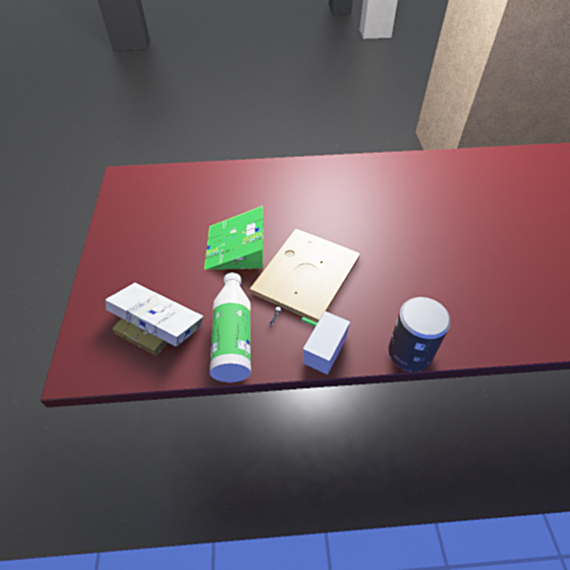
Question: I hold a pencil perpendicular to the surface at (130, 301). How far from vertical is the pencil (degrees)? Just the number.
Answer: 22

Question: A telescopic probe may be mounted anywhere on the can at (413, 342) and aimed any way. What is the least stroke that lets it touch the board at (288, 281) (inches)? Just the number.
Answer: 5

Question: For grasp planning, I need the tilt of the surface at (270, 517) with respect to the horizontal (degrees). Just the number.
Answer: 0

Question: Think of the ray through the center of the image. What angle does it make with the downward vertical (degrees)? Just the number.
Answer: 38

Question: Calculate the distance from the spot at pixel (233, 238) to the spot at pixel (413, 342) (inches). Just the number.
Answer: 16

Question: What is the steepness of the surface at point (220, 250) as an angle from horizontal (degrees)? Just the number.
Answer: 25

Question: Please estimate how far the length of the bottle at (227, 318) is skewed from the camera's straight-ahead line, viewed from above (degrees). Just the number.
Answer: 3

